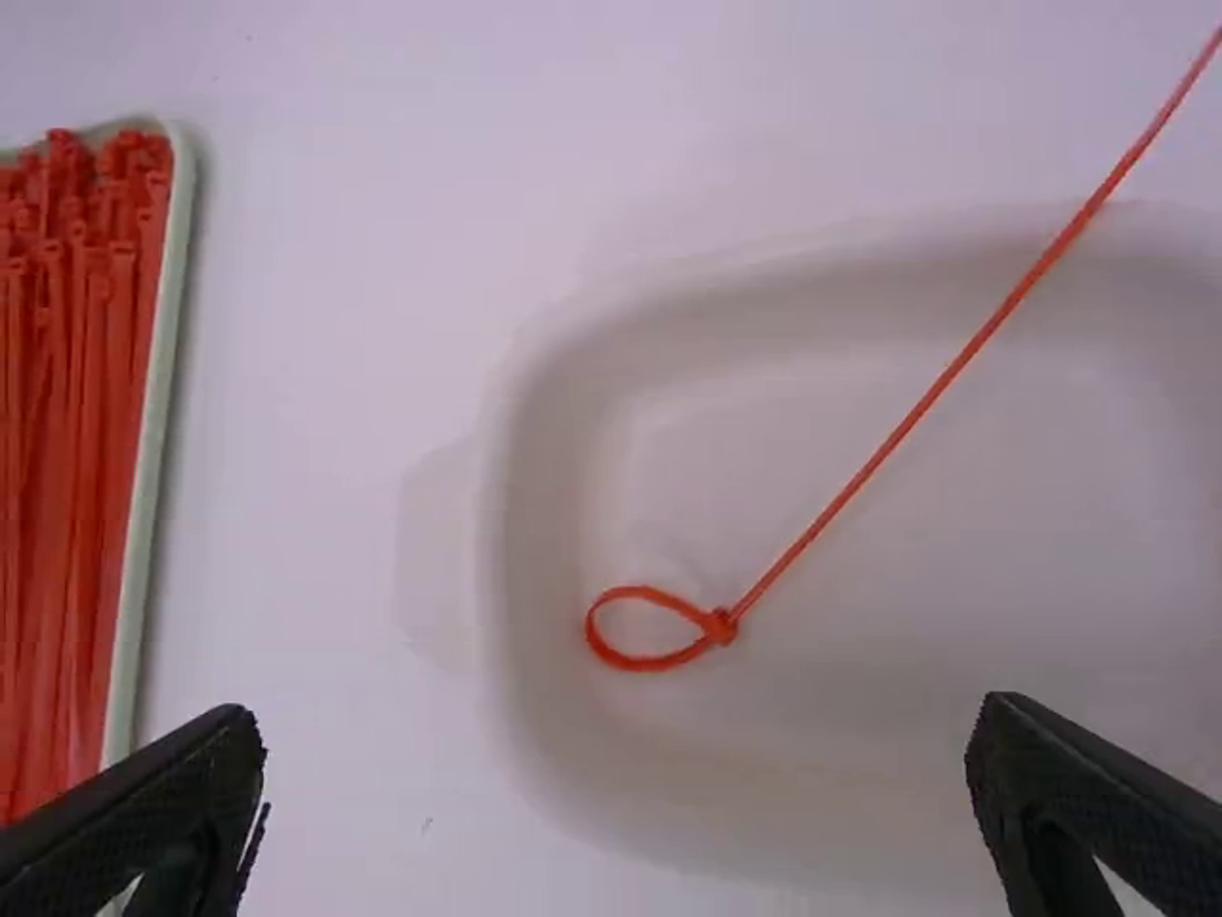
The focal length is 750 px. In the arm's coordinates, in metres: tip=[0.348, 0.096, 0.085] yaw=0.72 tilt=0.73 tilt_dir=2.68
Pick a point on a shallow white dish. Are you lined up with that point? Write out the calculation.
Shallow white dish: at (684, 411)
Going straight down, the gripper lands at: (761, 681)
Gap right in the picture ≈ -0.019 m
Gap up in the picture ≈ 0.077 m
Picture right, in the arm's axes = (cos(yaw), sin(yaw)) = (cos(0.72), sin(0.72)) = (0.752, 0.659)
Picture up, in the arm's axes = (-sin(yaw), cos(yaw)) = (-0.659, 0.752)
Move = gap right × picture right + gap up × picture up = -0.019 × (0.752, 0.659) + 0.077 × (-0.659, 0.752) = (-0.065, 0.045) m
New position = tip + move = (0.348, 0.096) + (-0.065, 0.045) = (0.283, 0.141) m
Length of the move = √((-0.065)² + 0.045²) = 0.079 m
Lined up (within 0.02 m)? 0.079 ≥ 0.02, so no
